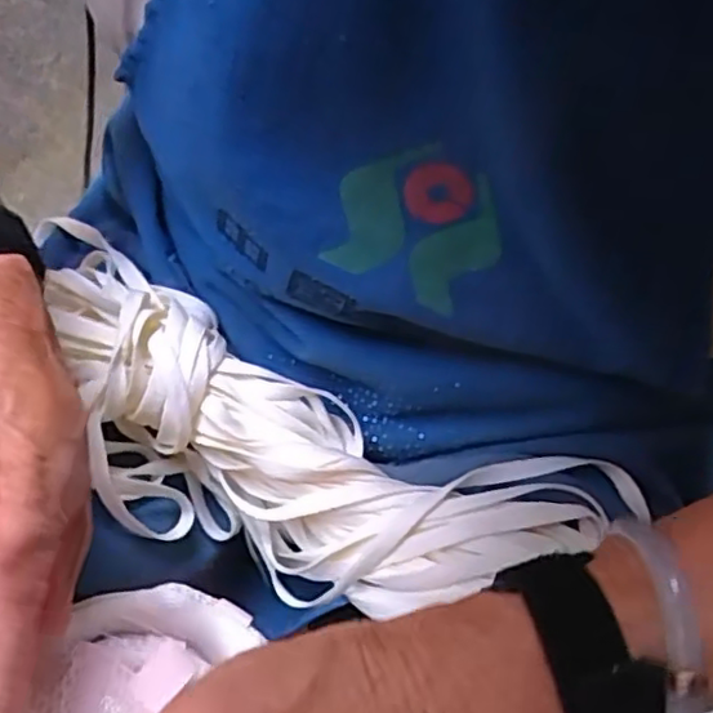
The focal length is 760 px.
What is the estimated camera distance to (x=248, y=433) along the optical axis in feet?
1.086

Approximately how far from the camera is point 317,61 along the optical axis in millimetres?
245

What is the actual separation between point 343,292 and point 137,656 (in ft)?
0.506

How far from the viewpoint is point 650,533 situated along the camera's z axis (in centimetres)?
23.2

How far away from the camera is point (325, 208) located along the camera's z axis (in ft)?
0.941

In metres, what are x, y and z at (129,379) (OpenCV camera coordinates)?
(-0.095, 0.010, 0.319)

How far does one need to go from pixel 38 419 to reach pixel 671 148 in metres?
0.209

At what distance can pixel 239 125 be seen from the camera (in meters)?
0.267

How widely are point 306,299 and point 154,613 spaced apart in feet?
0.453

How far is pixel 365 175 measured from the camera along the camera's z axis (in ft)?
0.918

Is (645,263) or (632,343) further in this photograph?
(632,343)

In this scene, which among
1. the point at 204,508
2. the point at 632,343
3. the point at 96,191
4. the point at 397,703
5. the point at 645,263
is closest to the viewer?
the point at 397,703

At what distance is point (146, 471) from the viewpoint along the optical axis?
1.142 feet

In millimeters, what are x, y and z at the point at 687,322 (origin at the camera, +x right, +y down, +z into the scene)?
(126, -13, 291)

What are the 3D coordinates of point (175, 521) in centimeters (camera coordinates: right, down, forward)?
(-8.2, 7.5, 34.8)

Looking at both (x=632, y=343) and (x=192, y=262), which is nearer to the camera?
(x=632, y=343)

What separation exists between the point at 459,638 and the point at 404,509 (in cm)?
9.8

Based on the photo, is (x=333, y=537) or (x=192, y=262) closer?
(x=333, y=537)

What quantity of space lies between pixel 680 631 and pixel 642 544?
0.095 feet

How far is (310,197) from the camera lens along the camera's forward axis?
28.5 cm

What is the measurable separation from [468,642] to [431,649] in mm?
11

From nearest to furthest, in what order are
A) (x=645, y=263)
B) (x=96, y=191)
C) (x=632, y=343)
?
1. (x=645, y=263)
2. (x=632, y=343)
3. (x=96, y=191)

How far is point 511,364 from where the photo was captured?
324 millimetres
